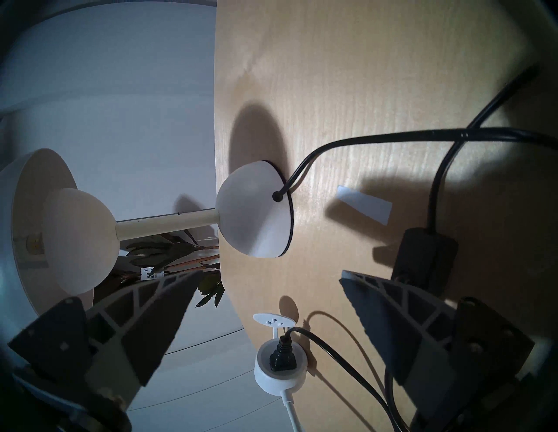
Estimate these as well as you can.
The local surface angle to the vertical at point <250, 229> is 42°.
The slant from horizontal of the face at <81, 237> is 54°.
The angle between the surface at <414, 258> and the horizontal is 24°.
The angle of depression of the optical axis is 30°.
